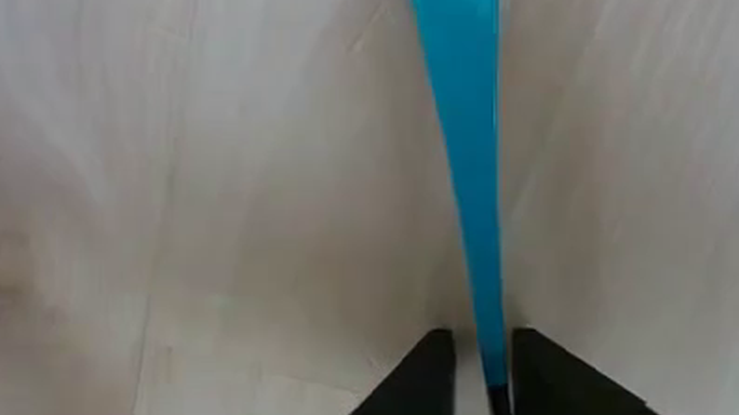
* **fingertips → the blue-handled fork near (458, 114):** 4 cm
